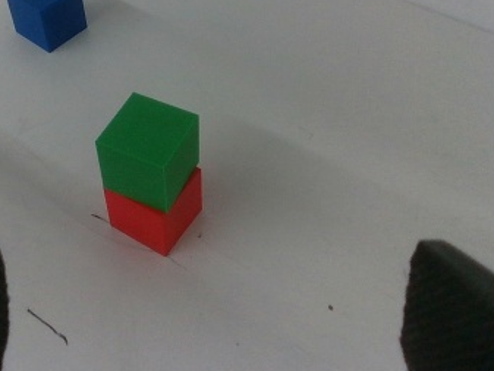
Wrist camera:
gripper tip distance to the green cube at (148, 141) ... 12 in
